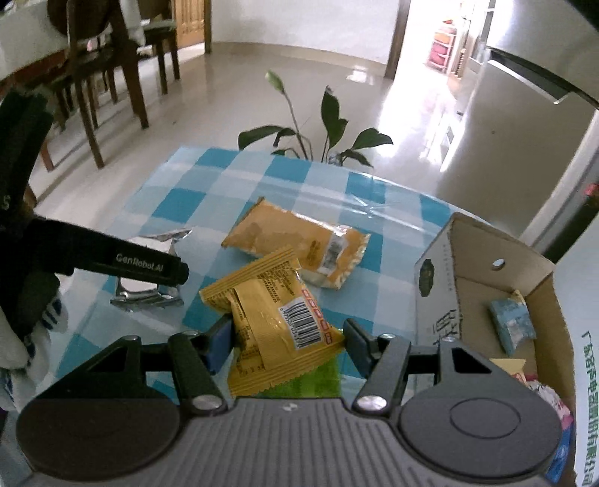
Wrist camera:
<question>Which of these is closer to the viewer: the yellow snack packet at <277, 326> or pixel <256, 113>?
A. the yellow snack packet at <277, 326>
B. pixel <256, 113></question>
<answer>A</answer>
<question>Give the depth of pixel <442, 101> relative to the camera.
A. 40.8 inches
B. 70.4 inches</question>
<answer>B</answer>
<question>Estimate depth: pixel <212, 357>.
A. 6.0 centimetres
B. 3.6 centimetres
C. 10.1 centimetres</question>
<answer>C</answer>
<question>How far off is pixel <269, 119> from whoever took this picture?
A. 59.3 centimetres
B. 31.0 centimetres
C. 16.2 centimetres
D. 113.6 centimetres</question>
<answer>D</answer>
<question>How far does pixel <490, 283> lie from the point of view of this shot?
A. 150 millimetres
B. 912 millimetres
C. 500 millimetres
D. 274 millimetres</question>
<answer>D</answer>
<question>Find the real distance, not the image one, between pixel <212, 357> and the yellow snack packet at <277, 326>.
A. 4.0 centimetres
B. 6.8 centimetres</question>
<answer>A</answer>
